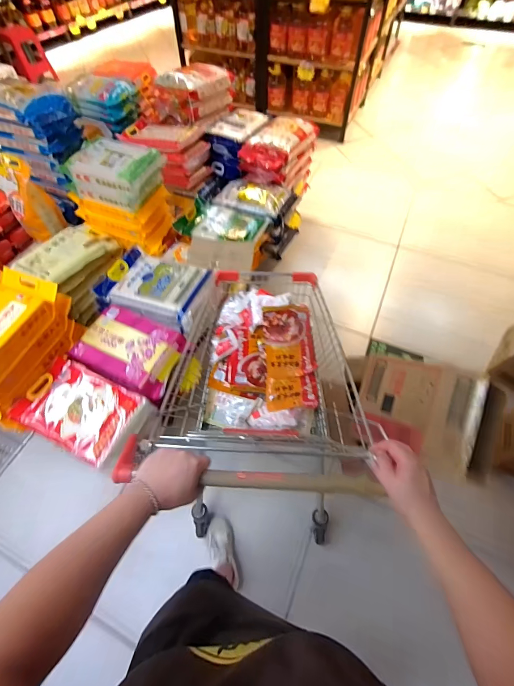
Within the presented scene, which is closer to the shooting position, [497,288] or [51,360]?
[51,360]

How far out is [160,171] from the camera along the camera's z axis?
1340 millimetres

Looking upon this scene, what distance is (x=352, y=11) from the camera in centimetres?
195.9

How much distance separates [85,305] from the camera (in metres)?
1.406

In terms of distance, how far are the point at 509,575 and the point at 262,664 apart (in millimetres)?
1461

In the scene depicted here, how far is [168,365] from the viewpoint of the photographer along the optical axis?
108.1cm

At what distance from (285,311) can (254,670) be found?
89.7 cm

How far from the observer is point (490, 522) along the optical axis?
1295 mm

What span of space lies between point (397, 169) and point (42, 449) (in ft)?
8.700

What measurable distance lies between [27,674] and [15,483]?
131.4cm

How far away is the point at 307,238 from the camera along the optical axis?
207.2cm

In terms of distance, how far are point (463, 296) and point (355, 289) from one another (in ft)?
3.329

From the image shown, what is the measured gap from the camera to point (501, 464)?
4.462 ft

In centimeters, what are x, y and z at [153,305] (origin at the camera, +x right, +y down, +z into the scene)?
(-37.3, -13.8, 113.1)

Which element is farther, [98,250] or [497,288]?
[497,288]

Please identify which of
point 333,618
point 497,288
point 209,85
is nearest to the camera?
point 333,618

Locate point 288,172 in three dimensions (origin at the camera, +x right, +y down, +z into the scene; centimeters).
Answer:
(17.0, -94.2, 172.1)

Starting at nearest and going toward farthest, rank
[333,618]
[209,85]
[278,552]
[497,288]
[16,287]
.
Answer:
[16,287]
[333,618]
[278,552]
[209,85]
[497,288]

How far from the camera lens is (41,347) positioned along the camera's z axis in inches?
40.83

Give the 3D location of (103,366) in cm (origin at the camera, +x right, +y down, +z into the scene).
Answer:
(-51.3, 7.5, 105.4)

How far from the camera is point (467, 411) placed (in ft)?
3.049

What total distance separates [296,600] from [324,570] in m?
0.142
